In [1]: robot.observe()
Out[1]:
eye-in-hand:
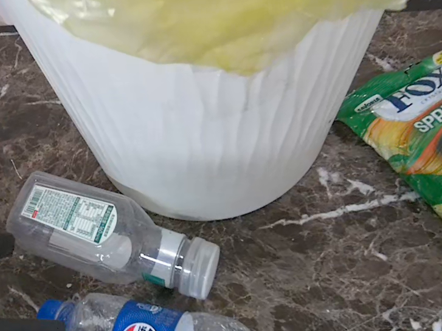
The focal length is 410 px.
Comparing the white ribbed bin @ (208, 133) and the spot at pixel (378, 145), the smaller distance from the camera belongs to the white ribbed bin @ (208, 133).
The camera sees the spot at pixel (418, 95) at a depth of 37.9 centimetres.
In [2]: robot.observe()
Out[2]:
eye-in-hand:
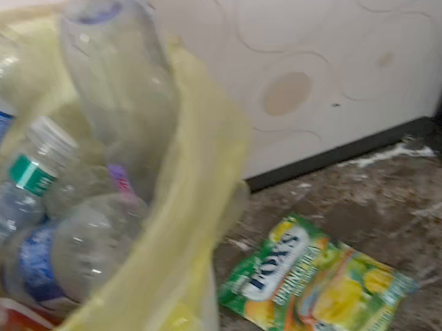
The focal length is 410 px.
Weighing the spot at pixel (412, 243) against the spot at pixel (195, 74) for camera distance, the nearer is the spot at pixel (195, 74).
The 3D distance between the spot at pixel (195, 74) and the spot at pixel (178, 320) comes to 13.1 centimetres.
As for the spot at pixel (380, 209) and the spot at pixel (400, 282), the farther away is the spot at pixel (380, 209).
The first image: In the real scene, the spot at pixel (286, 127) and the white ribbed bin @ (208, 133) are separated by 5.1 centimetres, point to point.
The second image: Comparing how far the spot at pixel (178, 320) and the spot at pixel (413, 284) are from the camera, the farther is the spot at pixel (413, 284).
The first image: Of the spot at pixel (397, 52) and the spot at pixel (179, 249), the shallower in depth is the spot at pixel (179, 249).
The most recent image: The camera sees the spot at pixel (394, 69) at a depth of 54.2 centimetres.
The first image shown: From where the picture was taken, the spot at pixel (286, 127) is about 26.0 centimetres away.
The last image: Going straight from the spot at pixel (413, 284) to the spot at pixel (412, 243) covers 4.5 centimetres.
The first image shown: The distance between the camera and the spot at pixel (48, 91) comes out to 42.9 centimetres.
